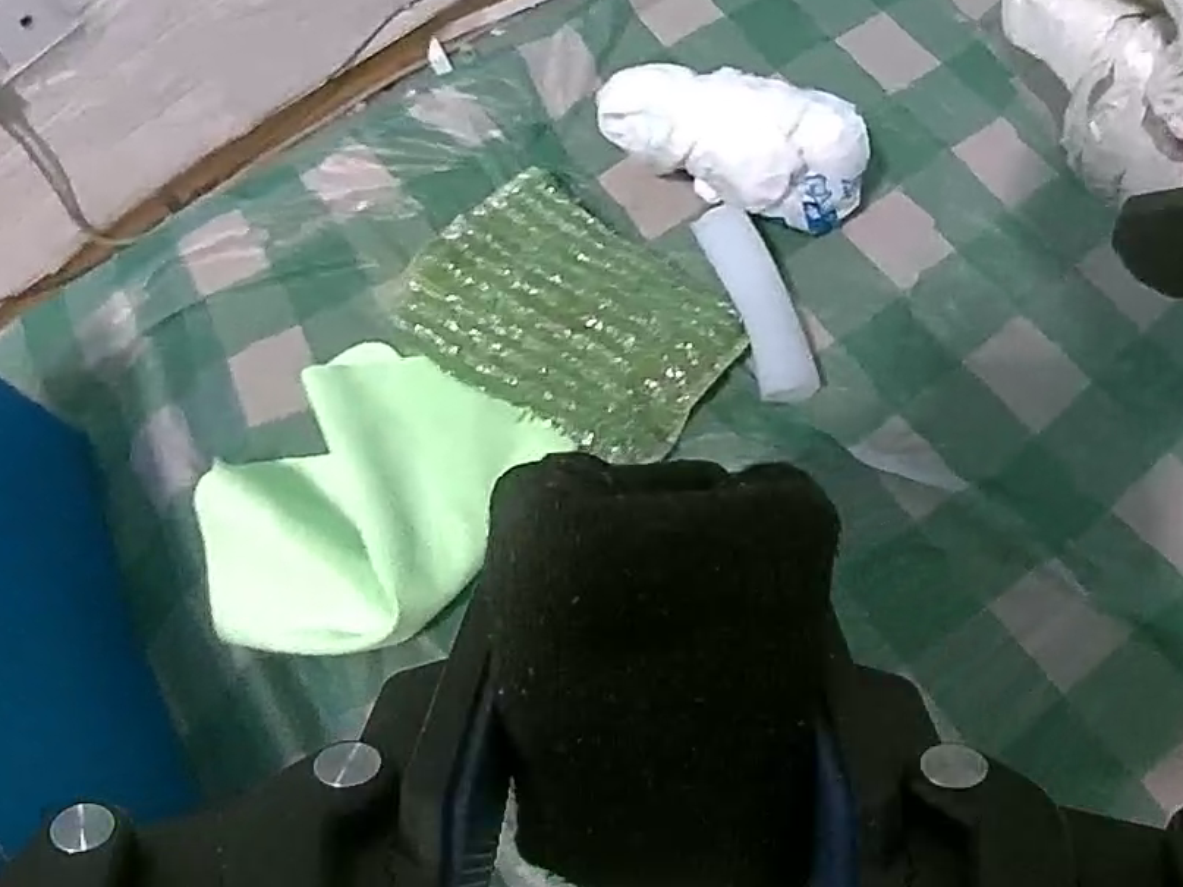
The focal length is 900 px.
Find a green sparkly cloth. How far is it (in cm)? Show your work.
Location: (529, 304)
Edges: (507, 401), (625, 242)
Size in pixels = √((625 − 507)² + (401 − 242)²) = 198 px
Actual size ≈ 6.7 cm
Depth = focal length × actual size / size in pixels = 900 × 6.7 / 198 = 30.5 cm
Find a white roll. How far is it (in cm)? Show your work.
Location: (724, 230)
Edges: (716, 205), (798, 400)
Size in pixels = √((798 − 716)² + (400 − 205)²) = 212 px
Actual size ≈ 7.1 cm
Depth = focal length × actual size / size in pixels = 900 × 7.1 / 212 = 30.1 cm
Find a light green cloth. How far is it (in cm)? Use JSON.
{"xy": [342, 549], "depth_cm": 24.5}
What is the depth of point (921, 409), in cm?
27.6
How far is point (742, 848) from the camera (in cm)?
8.1
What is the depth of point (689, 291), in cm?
29.4
